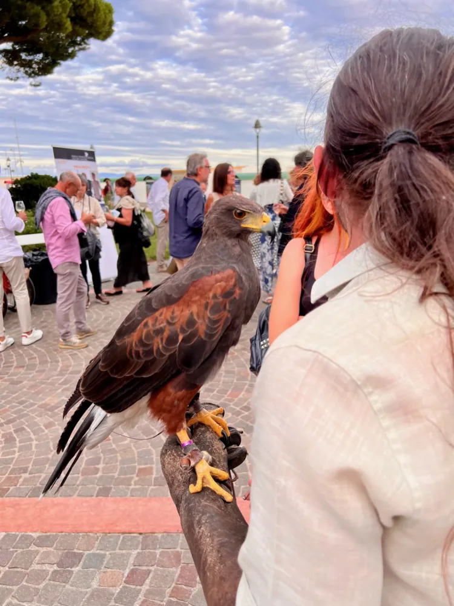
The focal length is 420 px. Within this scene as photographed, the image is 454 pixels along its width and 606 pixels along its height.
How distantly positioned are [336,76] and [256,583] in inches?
38.1

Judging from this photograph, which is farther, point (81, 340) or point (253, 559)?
point (81, 340)

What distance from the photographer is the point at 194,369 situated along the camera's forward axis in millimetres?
2283

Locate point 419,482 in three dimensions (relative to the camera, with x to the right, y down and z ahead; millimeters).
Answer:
(281, 262, 610)

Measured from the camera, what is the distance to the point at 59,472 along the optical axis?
2.33 metres

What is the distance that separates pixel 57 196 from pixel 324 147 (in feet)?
18.2

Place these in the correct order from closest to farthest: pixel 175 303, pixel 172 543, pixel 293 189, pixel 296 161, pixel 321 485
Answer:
1. pixel 321 485
2. pixel 175 303
3. pixel 172 543
4. pixel 296 161
5. pixel 293 189

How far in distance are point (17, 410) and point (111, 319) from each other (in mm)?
2956

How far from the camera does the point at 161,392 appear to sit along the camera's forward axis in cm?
235

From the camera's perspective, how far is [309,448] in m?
0.61

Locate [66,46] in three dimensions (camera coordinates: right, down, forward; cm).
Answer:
(-563, -896, 1464)

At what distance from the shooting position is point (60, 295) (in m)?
5.98

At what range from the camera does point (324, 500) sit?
61 centimetres

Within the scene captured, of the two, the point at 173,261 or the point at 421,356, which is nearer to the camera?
the point at 421,356

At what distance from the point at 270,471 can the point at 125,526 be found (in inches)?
109

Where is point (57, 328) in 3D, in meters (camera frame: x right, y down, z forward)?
(-2.87, 0.43, 7.08)

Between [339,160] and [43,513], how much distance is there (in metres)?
3.33

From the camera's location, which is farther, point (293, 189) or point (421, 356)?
point (293, 189)

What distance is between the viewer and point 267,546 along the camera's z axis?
0.68m

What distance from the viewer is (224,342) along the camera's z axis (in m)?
2.36

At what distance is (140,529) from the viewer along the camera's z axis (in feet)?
9.63

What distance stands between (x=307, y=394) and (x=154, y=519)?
285 cm

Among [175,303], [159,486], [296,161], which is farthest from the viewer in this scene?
[296,161]
